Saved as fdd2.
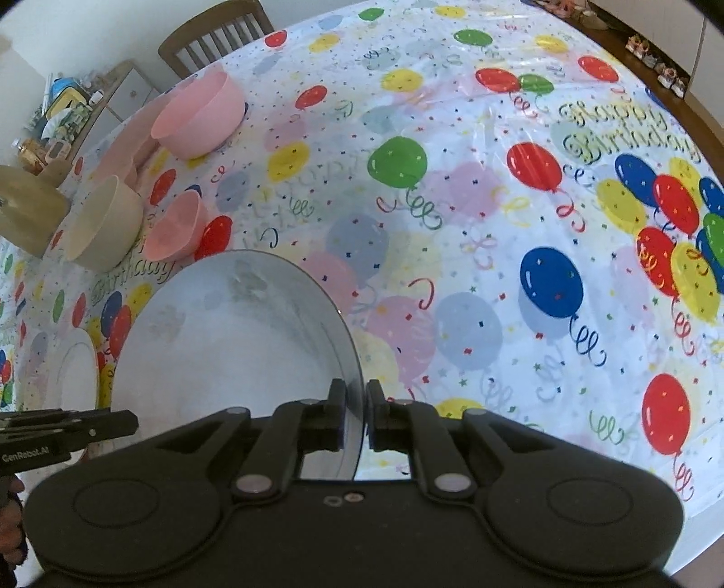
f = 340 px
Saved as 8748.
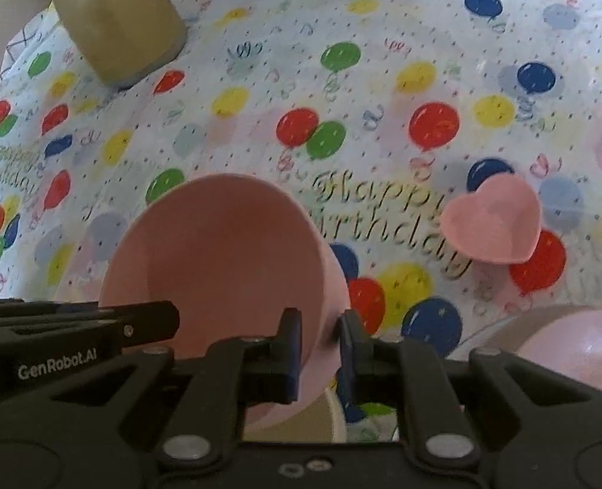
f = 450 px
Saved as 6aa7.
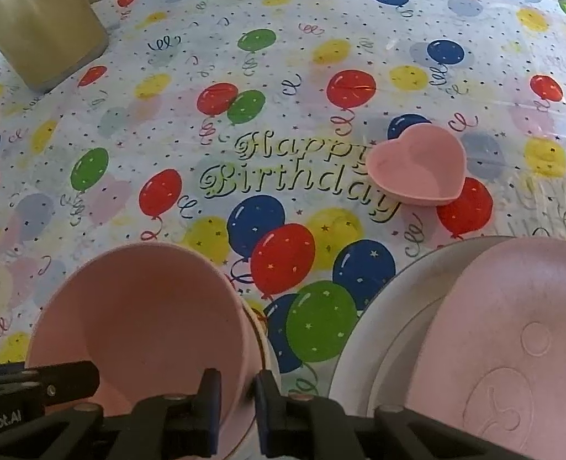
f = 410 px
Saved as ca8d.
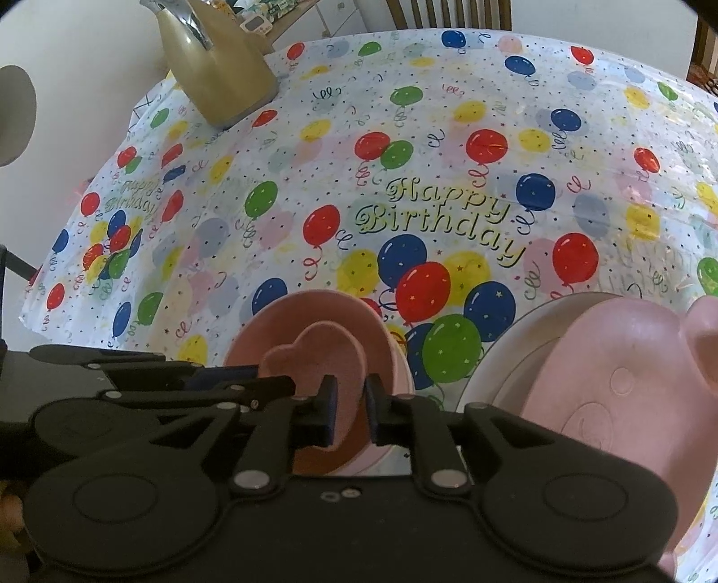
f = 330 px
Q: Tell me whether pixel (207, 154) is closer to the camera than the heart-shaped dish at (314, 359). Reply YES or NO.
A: NO
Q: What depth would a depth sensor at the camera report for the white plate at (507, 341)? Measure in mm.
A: around 201 millimeters
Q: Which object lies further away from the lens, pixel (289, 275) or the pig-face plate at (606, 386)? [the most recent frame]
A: pixel (289, 275)
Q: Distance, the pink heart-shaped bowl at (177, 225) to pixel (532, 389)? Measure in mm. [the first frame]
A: around 323 millimeters
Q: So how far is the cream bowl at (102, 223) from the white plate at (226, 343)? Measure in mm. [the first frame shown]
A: around 223 millimeters
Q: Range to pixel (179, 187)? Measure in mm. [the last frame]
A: around 433 millimeters
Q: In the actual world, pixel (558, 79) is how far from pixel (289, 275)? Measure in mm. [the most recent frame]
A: around 442 millimeters
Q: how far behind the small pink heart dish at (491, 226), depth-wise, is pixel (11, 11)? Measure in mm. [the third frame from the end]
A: around 393 millimeters
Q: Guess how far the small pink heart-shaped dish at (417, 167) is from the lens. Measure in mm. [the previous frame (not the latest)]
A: around 299 millimeters
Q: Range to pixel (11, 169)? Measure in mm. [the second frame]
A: around 513 millimeters
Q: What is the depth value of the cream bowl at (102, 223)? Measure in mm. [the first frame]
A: around 267 millimeters
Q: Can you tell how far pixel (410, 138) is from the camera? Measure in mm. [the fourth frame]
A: around 338 millimeters
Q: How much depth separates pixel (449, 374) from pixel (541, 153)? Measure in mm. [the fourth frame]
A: around 42 millimeters
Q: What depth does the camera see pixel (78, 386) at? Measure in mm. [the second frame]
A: around 75 millimeters
